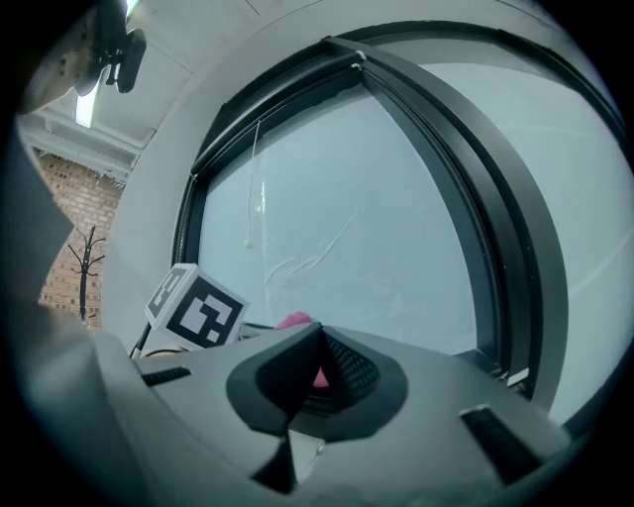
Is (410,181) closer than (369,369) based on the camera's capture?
No

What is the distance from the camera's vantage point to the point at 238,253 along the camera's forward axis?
0.40 m

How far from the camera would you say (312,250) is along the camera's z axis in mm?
293

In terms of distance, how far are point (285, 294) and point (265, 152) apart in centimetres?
46.1

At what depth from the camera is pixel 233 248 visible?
0.41 m

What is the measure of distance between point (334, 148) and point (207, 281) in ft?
1.22

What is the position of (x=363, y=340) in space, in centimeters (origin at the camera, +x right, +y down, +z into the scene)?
(2.7, 5.3, 8.0)

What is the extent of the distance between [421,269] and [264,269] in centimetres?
31.9

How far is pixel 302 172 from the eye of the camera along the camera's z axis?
347 millimetres

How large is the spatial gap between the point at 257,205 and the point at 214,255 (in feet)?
0.81

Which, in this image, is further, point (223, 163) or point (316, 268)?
point (223, 163)

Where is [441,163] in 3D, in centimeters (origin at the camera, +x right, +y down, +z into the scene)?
(20.5, -14.6, 18.5)

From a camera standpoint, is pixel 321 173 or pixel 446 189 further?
pixel 321 173

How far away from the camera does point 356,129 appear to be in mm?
305

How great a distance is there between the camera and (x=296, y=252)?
1.013 ft

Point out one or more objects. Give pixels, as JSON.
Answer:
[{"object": "cloth", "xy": [294, 322]}]

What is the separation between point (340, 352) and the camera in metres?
0.08

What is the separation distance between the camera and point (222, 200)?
1.668ft
